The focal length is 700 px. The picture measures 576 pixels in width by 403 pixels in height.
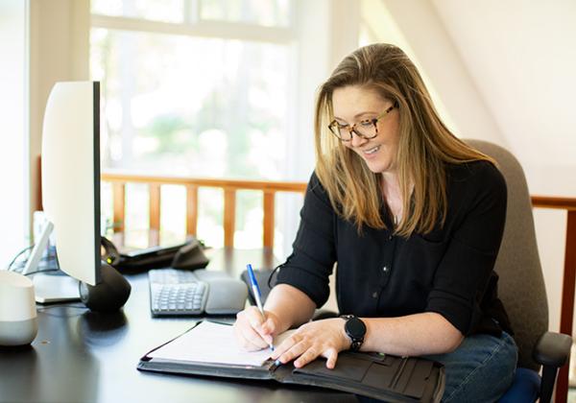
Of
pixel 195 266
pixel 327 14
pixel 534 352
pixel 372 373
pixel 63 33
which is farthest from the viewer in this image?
pixel 327 14

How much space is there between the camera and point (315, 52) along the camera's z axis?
13.6 feet

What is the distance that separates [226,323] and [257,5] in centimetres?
332

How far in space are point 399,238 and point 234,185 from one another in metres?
1.80

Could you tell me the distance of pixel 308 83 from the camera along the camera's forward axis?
4270mm

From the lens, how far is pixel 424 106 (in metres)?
1.42

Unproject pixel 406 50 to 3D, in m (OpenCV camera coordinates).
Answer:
(0.77, -0.99, 4.59)

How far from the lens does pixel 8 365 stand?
109cm

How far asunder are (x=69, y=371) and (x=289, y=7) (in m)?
3.62

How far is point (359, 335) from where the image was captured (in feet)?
3.98

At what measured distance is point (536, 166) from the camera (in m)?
4.68

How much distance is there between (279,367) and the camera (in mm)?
1092

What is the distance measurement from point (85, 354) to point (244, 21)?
3.44 meters

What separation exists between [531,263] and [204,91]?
121 inches

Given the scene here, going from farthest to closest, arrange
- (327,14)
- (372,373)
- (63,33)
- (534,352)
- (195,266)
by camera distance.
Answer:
(327,14)
(63,33)
(195,266)
(534,352)
(372,373)

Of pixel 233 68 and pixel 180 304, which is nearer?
pixel 180 304

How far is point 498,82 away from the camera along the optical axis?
4559 millimetres

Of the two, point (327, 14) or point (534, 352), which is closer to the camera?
point (534, 352)

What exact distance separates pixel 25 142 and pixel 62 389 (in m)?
1.68

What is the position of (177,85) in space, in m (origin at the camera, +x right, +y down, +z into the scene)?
(-0.69, -0.72, 4.37)

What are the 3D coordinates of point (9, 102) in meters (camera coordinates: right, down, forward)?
(-0.99, -0.35, 2.50)

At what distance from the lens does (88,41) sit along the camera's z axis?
10.5 ft

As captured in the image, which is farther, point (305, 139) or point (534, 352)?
point (305, 139)
